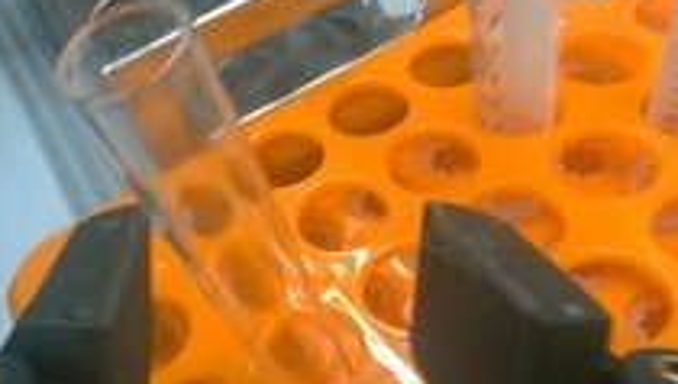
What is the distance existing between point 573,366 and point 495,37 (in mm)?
79

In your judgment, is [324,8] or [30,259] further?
[324,8]

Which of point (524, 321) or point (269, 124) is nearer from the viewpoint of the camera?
point (524, 321)

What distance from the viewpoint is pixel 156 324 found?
133mm

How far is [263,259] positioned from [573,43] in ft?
0.335

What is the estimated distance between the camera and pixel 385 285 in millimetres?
131

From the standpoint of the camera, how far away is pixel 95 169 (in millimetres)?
233

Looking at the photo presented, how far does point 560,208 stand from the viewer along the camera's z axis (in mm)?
135

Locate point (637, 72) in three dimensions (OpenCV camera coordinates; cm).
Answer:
(6.2, -2.4, 16.2)

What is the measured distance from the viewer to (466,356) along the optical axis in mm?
84

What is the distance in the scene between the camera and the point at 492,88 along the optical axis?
5.70 inches

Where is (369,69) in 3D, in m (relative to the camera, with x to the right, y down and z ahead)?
(0.006, -0.028, 0.171)

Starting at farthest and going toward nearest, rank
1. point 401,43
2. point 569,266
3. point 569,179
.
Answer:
point 401,43 → point 569,179 → point 569,266

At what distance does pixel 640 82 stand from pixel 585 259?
0.048 meters

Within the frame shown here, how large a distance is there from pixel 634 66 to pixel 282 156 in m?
0.078

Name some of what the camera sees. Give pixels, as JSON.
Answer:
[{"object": "clear uncapped tube", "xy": [198, 188]}]

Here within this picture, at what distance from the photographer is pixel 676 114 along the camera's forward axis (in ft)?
0.474

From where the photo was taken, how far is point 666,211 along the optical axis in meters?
0.134
